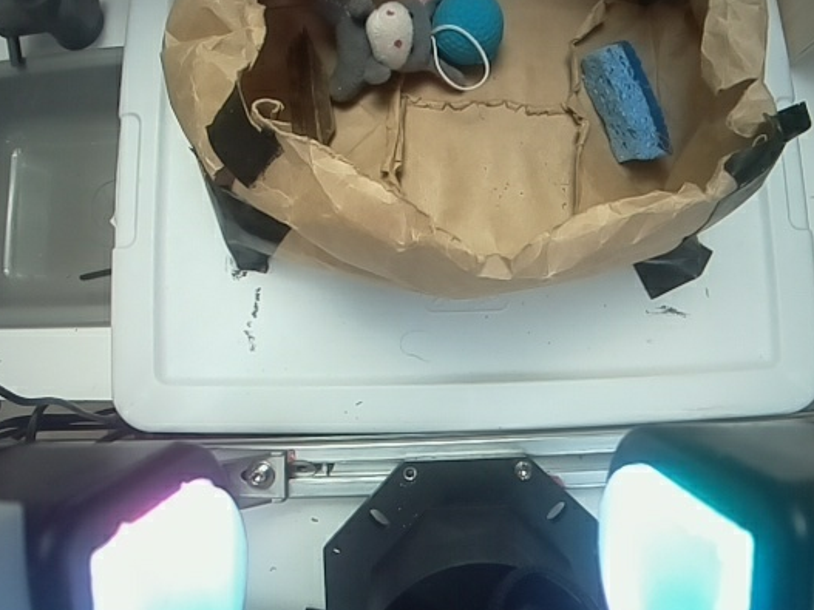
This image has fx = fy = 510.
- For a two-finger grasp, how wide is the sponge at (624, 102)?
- 3.0 centimeters
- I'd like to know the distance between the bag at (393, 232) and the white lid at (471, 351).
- 13.8 centimeters
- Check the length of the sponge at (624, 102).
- 6.7 centimeters
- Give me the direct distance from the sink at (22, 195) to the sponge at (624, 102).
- 40.3 centimeters
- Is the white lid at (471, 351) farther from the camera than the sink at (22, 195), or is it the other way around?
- The sink
